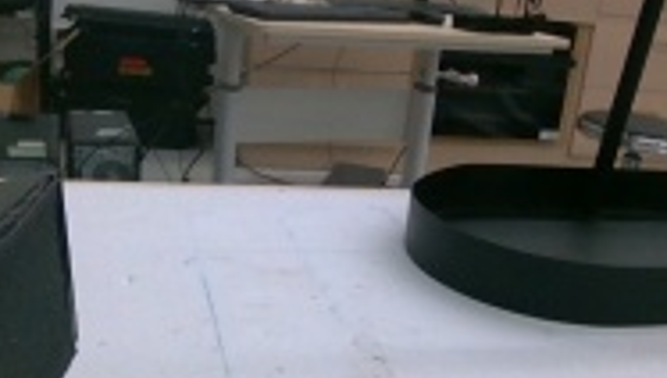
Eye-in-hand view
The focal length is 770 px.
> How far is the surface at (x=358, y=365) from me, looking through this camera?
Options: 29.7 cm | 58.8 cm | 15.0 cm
29.7 cm
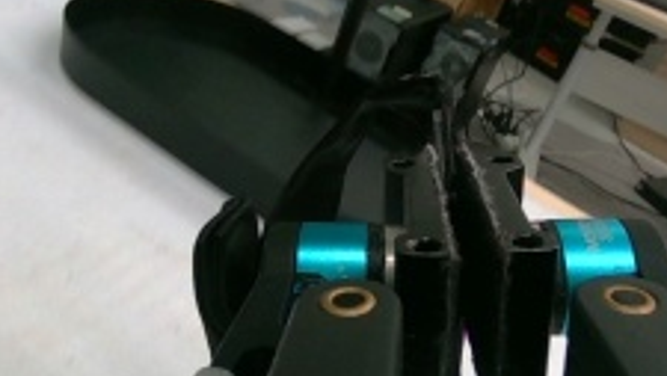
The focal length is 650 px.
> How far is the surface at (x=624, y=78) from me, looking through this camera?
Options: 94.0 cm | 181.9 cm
181.9 cm
